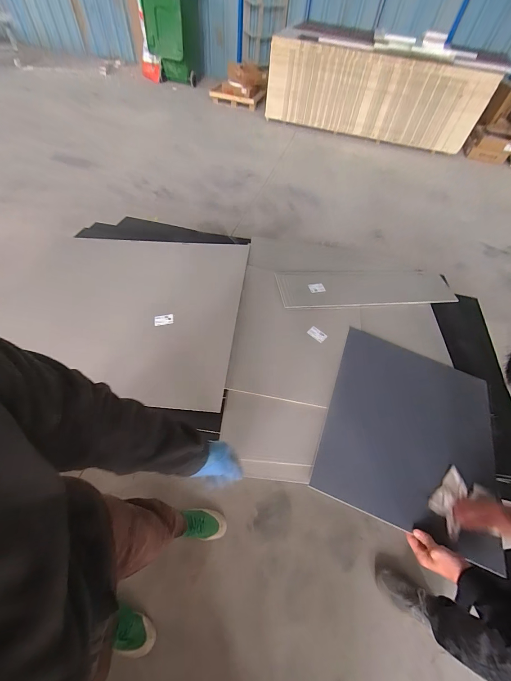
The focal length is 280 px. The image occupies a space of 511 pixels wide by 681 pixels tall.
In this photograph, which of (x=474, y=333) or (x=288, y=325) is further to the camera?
(x=474, y=333)

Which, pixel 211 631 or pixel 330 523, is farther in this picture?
pixel 330 523

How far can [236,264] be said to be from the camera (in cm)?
127.1

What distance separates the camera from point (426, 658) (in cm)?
100.2

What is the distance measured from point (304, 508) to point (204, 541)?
0.43 m

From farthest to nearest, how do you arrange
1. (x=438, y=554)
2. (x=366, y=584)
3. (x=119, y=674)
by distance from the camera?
(x=366, y=584)
(x=119, y=674)
(x=438, y=554)

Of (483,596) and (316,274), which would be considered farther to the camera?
(316,274)

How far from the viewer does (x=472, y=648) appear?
2.471 ft

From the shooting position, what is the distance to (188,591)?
1047 mm

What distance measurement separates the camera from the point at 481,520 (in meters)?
0.66

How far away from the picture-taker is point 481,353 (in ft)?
3.69

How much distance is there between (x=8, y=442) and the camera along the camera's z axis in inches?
7.45

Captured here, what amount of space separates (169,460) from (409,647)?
50.87 inches

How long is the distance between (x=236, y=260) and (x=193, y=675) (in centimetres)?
150.1

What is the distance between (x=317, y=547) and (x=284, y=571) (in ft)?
0.53

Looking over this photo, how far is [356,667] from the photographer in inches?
37.79

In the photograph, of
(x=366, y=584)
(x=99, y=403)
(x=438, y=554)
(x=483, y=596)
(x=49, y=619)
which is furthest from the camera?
(x=366, y=584)

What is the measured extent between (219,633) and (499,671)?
812 mm

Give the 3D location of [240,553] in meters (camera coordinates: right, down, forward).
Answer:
(-0.060, 0.847, 1.115)

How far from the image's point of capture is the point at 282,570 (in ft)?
3.63

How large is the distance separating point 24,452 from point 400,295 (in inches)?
49.39

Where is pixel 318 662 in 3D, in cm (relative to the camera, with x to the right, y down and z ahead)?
(21.5, 110.4, 96.2)

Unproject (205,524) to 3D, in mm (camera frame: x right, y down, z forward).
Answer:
(-201, 739, 1126)
